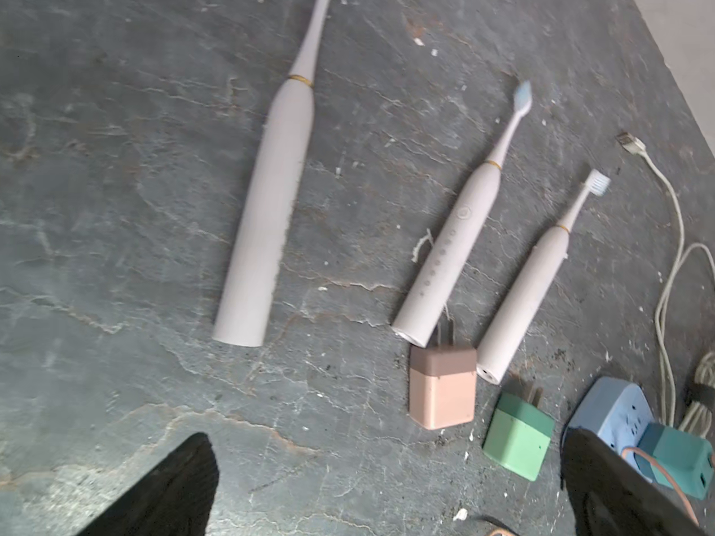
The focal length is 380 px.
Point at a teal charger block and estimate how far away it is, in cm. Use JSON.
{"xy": [518, 433], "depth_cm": 27.2}
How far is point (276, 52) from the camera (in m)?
0.223
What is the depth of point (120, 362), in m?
0.179
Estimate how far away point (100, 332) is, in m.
0.176
